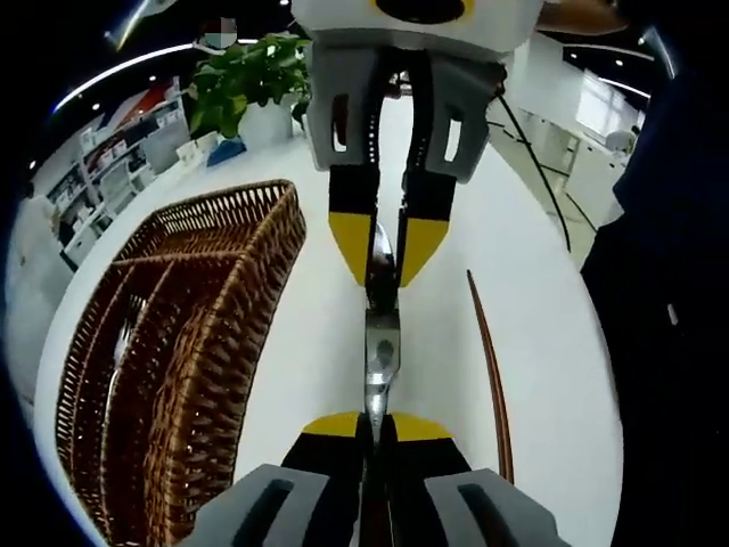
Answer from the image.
How far from the camera would you say the surface at (191, 327) is?
A: 3.0 inches B: 5.8 inches
B: 5.8 inches
How far is the surface at (524, 161) from me, looking through this camera?
A: 148.4 inches B: 29.9 inches C: 51.1 inches D: 87.0 inches
D: 87.0 inches
How far back from the lens is the surface at (401, 121)?
A: 20.9 inches B: 14.0 inches
A: 20.9 inches
how far away is the surface at (185, 332) from the camera in this shot
A: 17.1 inches B: 5.6 inches C: 8.2 inches D: 11.8 inches
B: 5.6 inches
For the log: distance between the surface at (185, 332) and the surface at (355, 252)?
A: 24.0 inches B: 48.1 inches C: 6.0 inches D: 12.0 inches
C: 6.0 inches
Quick one: depth of the surface at (398, 318)?
A: 10.2 inches B: 5.0 inches
B: 5.0 inches
Could you figure out which of the surface at (355, 252) and the surface at (562, 161) is farther away?
A: the surface at (562, 161) B: the surface at (355, 252)
A: the surface at (562, 161)
